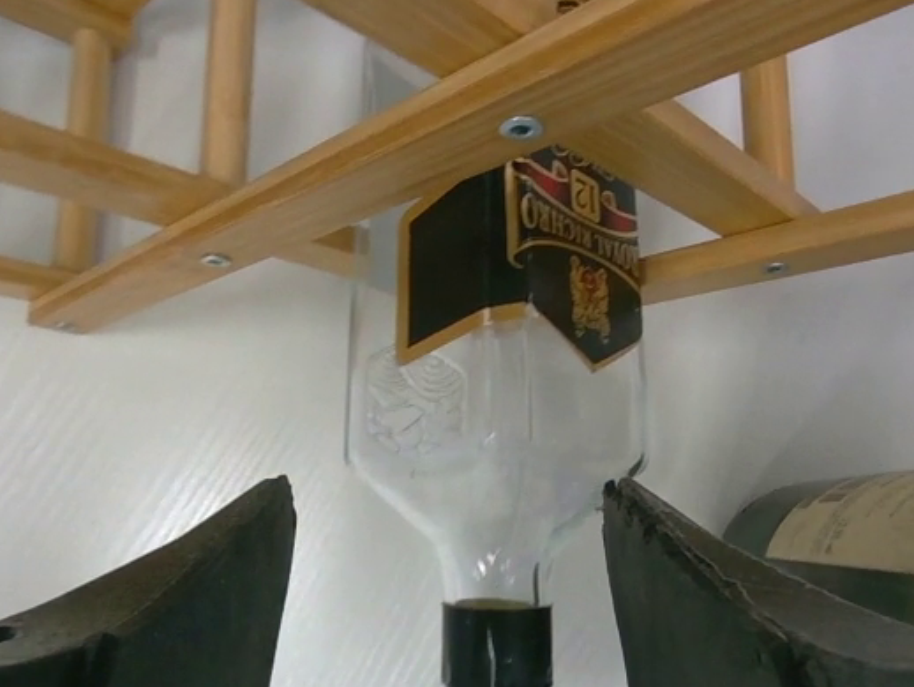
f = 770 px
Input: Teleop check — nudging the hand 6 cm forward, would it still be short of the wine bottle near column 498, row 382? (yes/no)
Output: No
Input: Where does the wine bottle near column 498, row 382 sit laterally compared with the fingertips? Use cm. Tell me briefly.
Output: Something like 1.2 cm right.
